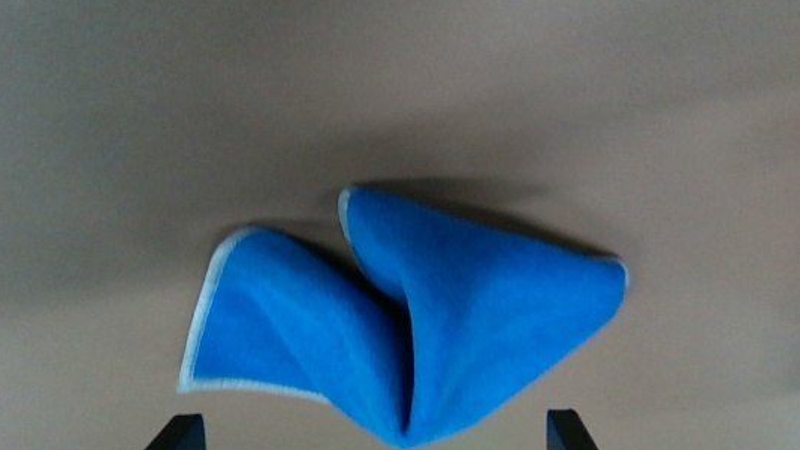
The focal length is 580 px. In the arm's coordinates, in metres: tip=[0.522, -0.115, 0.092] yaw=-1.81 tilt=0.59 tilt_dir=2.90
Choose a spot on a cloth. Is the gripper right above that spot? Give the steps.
Cloth: pixel (414, 319)
Going straight down, the gripper lands at: (387, 239)
Gap right in the image: about 0.010 m
Gap up in the image: about -0.020 m
Image right, in the arm's axes = (cos(yaw), sin(yaw)) = (cos(-1.81), sin(-1.81)) = (-0.237, -0.972)
Image up, in the arm's axes = (-sin(yaw), cos(yaw)) = (0.972, -0.237)
Move = gap right * image right + gap up * image up = 0.010 * (-0.237, -0.972) + (-0.020) * (0.972, -0.237) = (-0.022, -0.005) m
New position = tip + move = (0.522, -0.115) + (-0.022, -0.005) = (0.500, -0.120) m
Distance to move = sqrt((-0.022)^2 + (-0.005)^2) = 0.023 m
Lined up (within 0.02 m)? 0.023 >= 0.02, so no
